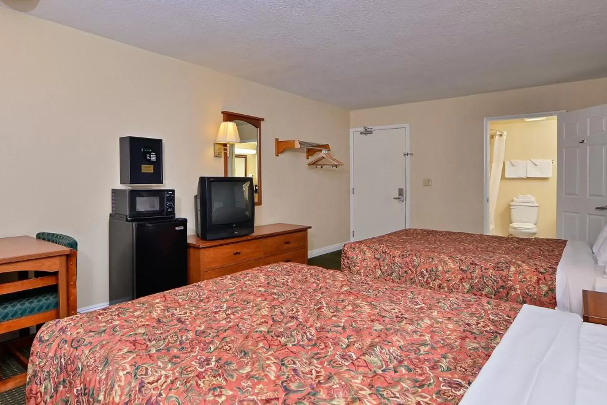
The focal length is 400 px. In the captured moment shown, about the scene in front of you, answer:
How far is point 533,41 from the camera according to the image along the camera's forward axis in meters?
3.65

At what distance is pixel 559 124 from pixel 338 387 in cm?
500

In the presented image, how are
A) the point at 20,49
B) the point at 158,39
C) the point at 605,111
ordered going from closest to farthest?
the point at 20,49, the point at 158,39, the point at 605,111

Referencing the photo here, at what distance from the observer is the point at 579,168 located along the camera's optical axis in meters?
4.63

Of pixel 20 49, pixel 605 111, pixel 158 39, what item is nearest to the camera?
pixel 20 49

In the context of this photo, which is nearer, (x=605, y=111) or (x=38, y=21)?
(x=38, y=21)

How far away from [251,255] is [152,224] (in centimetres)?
115

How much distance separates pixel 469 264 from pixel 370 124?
3.96 metres

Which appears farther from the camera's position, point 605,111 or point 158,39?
point 605,111

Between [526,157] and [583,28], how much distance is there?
3711 millimetres

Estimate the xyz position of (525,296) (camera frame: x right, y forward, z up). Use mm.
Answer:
(1431, 2751, -616)

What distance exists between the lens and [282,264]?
7.90ft

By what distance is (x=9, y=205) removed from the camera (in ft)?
8.96

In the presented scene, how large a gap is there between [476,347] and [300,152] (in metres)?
4.48

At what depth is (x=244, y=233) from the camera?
13.3ft

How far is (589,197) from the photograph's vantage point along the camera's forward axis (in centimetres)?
452

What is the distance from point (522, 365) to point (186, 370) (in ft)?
3.11

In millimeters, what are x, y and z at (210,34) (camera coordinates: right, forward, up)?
(-787, 3242, 1389)

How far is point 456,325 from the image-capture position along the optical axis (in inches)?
61.0

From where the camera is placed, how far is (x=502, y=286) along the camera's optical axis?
9.28 ft

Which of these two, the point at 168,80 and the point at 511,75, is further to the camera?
the point at 511,75

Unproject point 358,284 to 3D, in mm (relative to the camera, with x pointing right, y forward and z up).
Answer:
(271, 2089, -427)

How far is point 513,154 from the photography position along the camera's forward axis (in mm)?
6904
